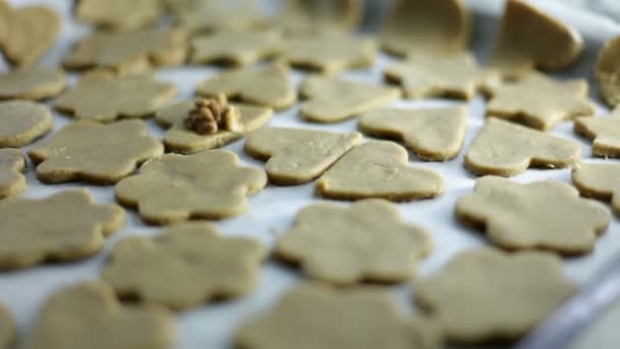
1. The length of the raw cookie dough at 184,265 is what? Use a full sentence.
Measured along its longest side, the raw cookie dough at 184,265 is about 0.061 m.
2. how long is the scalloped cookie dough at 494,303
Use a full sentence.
In real life, the scalloped cookie dough at 494,303 is about 0.056 m long.
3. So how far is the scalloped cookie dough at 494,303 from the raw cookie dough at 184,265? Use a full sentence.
Measured in 3D, the distance from the scalloped cookie dough at 494,303 to the raw cookie dough at 184,265 is 0.114 m.
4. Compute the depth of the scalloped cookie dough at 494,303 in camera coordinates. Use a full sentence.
The estimated depth of the scalloped cookie dough at 494,303 from the camera is 0.358 m.
